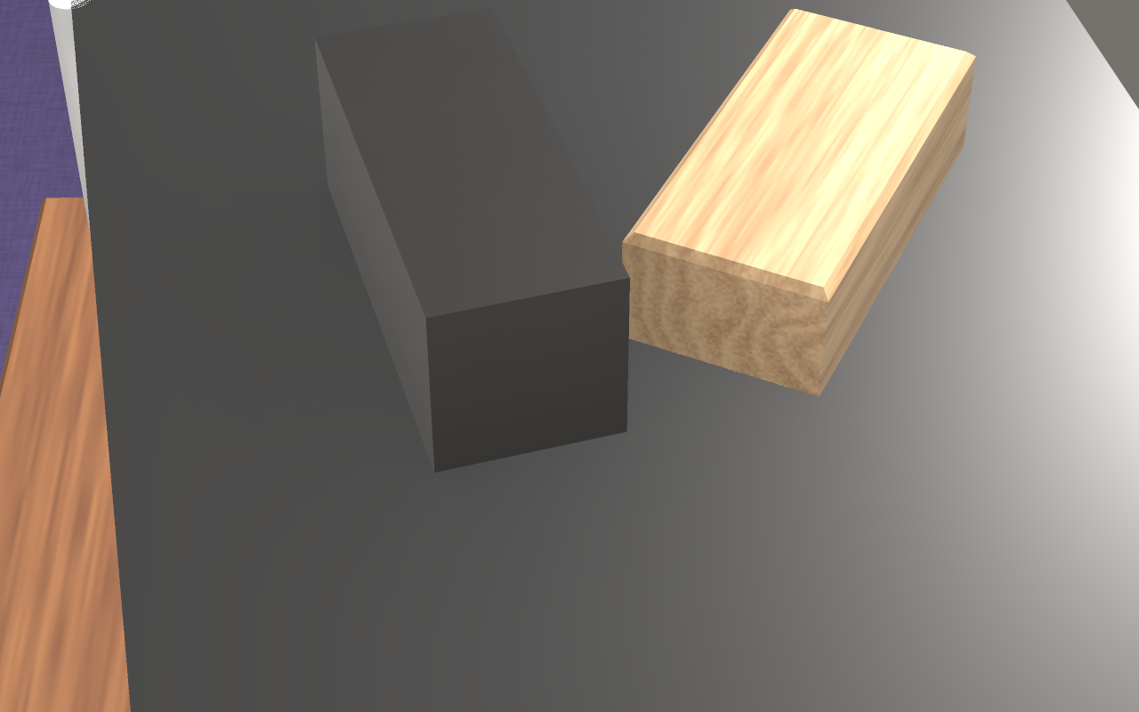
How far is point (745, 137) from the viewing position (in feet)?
1.267

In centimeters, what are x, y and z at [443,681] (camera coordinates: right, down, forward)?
(-1.8, 4.6, 32.8)

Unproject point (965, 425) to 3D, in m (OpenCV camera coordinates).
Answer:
(0.062, 0.011, 0.367)

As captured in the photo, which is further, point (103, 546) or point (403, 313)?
point (103, 546)

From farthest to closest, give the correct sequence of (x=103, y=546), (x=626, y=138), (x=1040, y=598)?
(x=103, y=546) > (x=626, y=138) > (x=1040, y=598)

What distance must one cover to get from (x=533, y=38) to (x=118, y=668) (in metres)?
0.317

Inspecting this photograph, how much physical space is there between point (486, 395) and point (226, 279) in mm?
65

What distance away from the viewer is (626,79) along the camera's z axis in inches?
17.24

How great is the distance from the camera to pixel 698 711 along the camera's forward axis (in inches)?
12.75

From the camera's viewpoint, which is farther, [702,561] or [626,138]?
[626,138]

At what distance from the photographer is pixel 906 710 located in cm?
32.4

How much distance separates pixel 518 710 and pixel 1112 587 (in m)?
0.090

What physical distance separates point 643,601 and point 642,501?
0.020 m

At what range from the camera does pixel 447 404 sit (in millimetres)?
351

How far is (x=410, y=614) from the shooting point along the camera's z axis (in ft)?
1.107

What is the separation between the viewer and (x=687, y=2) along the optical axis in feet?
1.501

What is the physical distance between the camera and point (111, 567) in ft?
2.377

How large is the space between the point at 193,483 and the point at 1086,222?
0.530ft

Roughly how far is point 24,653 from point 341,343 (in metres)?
0.353

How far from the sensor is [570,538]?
349mm

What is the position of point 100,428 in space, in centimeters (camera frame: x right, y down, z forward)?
(-15.6, 2.4, 77.1)

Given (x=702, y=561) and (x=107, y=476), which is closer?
(x=702, y=561)

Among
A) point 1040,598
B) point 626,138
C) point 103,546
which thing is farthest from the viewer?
point 103,546
